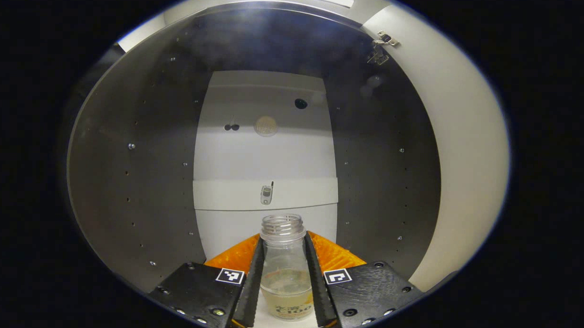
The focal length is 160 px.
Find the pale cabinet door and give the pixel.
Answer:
(462,159)

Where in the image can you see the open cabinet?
[143, 173]

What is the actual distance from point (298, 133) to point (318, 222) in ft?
0.816

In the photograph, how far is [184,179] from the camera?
0.233m

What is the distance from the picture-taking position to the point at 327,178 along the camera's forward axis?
1.174 feet

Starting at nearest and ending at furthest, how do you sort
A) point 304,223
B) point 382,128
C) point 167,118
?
1. point 167,118
2. point 382,128
3. point 304,223

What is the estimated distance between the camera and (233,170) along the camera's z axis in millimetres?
304

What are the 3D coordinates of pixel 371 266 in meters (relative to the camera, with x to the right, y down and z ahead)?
(0.049, 0.071, 0.063)

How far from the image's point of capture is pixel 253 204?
0.304 m

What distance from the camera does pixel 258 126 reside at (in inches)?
13.11

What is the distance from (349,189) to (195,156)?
13.65 inches

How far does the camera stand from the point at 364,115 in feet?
0.831

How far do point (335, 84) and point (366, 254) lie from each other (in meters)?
0.458

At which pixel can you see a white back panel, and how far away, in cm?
(264, 149), 32.9 cm

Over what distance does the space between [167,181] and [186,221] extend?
0.336 feet

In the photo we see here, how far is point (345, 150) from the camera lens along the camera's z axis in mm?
326

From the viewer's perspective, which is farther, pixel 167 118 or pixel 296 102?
pixel 296 102

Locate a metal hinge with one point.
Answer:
(381, 43)

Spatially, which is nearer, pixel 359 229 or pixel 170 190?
pixel 170 190

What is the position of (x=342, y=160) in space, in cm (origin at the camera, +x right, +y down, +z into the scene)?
(11.7, -1.0, 34.0)

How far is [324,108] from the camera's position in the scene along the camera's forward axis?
0.389 m

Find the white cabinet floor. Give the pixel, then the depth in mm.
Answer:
(224, 230), 280 mm
